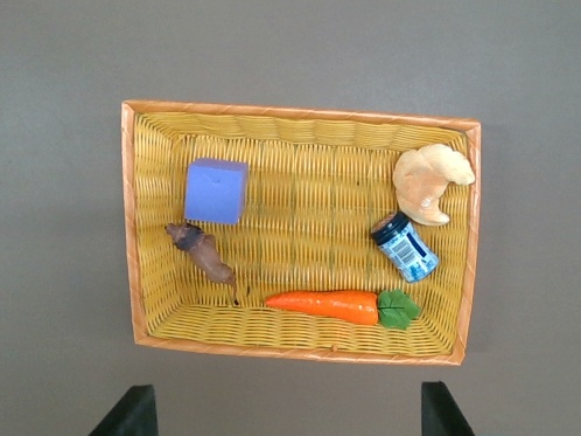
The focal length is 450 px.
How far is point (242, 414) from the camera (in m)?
0.611
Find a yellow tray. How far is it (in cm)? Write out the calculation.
Position in the image: (295, 350)
Opposite edges: (125, 224), (477, 243)
Apparent span = √((477 − 125)² + (243 − 224)²) = 353 px
Physical span ≈ 39.9 cm
Distance = focal length × physical span / apparent span = 450 × 39.9 / 353 = 50.9 cm
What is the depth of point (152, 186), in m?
0.529
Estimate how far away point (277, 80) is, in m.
0.545
